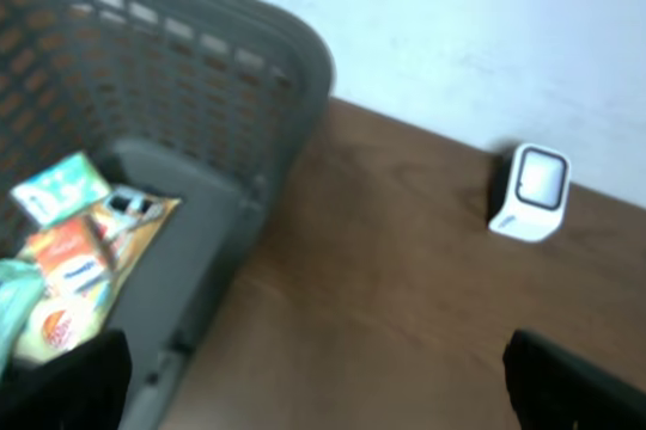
In a 1x2 grid whose cells are indexed by increasing x, which cell contains the grey basket near (x=174, y=85), column 0 or column 1?

column 0

I want a half-size crop that includes the snack bag near (x=67, y=186). Which half do I discard, right or left?

right

